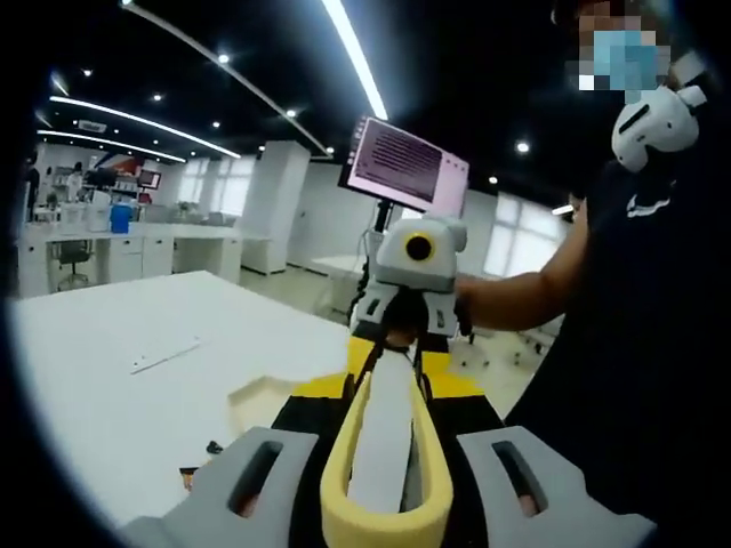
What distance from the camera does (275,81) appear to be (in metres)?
2.250

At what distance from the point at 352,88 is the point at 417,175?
2439 mm

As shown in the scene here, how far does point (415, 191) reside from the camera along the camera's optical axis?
39.61 inches

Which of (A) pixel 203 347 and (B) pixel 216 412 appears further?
(A) pixel 203 347

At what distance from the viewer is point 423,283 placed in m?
0.232

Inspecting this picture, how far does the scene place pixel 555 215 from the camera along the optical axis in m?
4.327

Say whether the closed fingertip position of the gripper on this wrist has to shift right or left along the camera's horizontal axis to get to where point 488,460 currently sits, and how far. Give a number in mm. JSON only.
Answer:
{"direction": "right", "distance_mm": 30}

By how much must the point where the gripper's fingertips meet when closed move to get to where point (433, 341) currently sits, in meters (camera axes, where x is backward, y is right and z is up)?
(-0.057, 0.041, -0.006)

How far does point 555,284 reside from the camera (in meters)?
0.336

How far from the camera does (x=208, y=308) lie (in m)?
0.706

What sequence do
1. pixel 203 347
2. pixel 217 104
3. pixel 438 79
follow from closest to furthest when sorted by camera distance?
pixel 203 347 → pixel 438 79 → pixel 217 104

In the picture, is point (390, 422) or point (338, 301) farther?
point (338, 301)

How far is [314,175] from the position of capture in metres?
4.847

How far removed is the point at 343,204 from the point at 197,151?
4.625m

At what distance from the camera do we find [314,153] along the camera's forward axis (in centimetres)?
462.9

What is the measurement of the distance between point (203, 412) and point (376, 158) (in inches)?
39.15

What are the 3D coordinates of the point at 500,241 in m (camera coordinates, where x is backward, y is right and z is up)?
(-4.617, 2.437, 0.605)

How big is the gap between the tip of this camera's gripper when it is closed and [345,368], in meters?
0.571

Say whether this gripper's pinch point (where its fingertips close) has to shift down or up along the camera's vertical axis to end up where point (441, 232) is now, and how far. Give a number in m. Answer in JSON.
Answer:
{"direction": "up", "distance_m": 0.085}

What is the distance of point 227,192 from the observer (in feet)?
14.877

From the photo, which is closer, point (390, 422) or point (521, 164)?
point (390, 422)

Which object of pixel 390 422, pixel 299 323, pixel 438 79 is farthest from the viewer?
pixel 438 79

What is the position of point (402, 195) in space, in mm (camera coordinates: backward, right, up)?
(-983, 78, 314)

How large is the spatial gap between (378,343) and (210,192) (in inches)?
253.96

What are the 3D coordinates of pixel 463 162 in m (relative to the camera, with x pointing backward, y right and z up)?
(-1.104, 0.404, 0.551)

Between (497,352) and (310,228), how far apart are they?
13.683 feet

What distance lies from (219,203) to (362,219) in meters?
3.467
